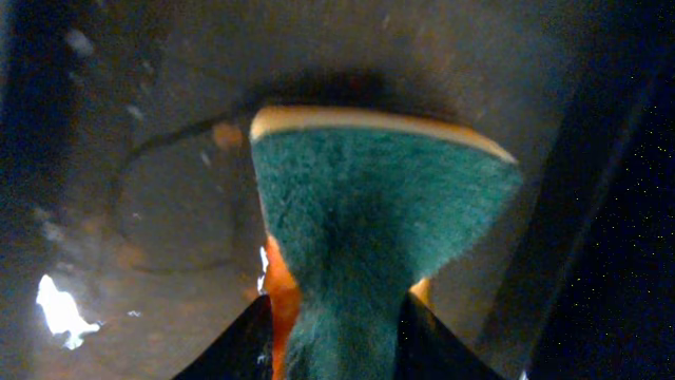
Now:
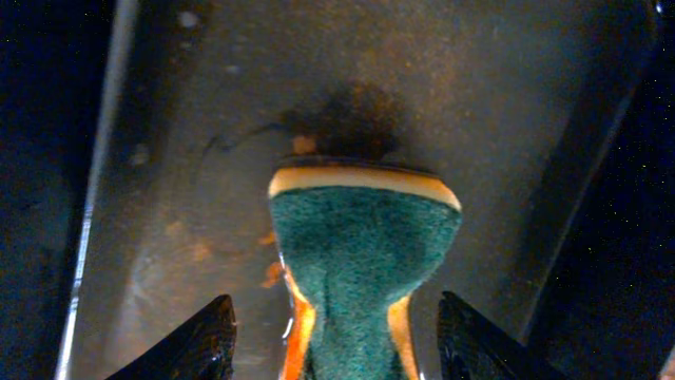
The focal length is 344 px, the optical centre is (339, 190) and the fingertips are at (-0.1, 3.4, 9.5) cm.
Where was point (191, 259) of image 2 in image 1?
[117, 270]
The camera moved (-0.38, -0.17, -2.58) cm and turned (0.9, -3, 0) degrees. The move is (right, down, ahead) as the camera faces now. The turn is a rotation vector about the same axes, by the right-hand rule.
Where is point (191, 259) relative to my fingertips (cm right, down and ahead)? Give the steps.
In image 1: (117, 270)
Lens distortion: small
Without the rotation = (117, 270) rotated by (-0.9, 3, 0) degrees = (141, 273)
Parallax in x = 141 - 191 = -50 px
Pixels from centre = 141 - 339 = -198 px
Depth = (focal length × move right - pixels from centre × move ahead) / parallax = (344 × (-0.38) - (-198) × (-2.58)) / (-50) = (-130.72 - 510.84) / (-50) = -641.56 / (-50) = 12.8 cm
Right of the camera = (x - centre x) × depth / focal length = (191 - 339) × 12.8 / 344 = -5.5 cm
Down from the camera = (y - centre y) × depth / focal length = (259 - 190) × 12.8 / 344 = 2.6 cm
Offset = (right, down, depth) - fingertips = (-5.5, 2.6, 12.8) - (-0.1, 3.4, 9.5) = (-5.4, -0.8, 3.3) cm
Between the fingers? no
